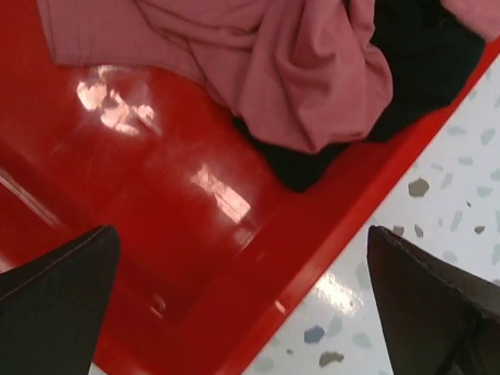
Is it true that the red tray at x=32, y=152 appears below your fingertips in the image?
no
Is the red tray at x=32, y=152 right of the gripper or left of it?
left
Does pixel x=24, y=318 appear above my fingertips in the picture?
no
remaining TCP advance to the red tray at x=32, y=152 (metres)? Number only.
0.093
